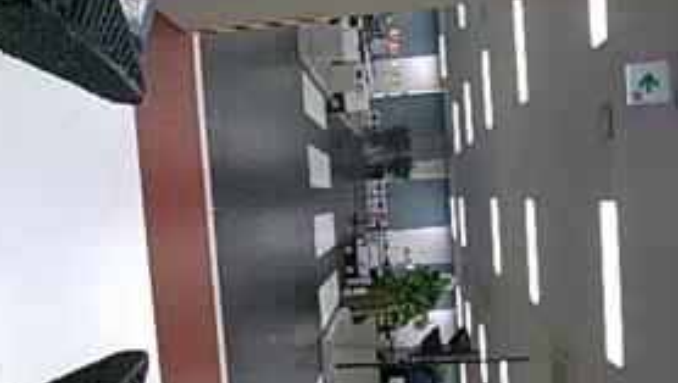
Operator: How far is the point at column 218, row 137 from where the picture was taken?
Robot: 3504 millimetres
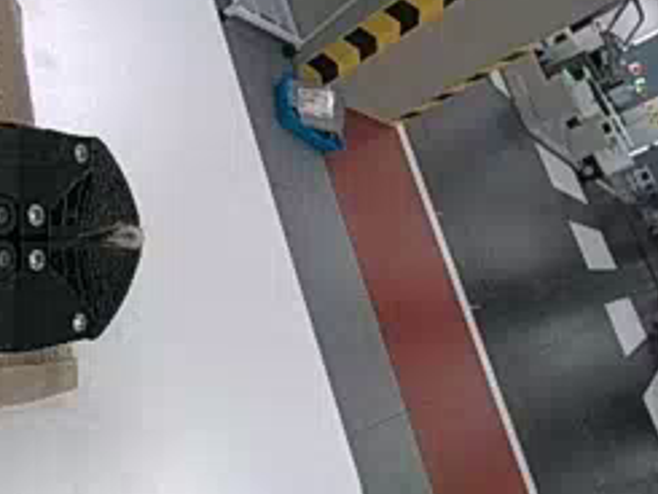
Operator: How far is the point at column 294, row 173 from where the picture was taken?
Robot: 2099 millimetres
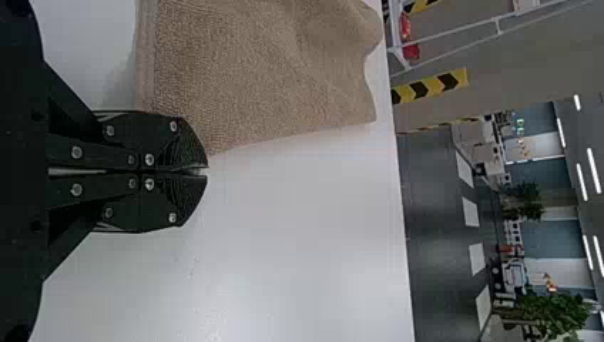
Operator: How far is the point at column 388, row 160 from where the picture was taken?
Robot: 492 millimetres
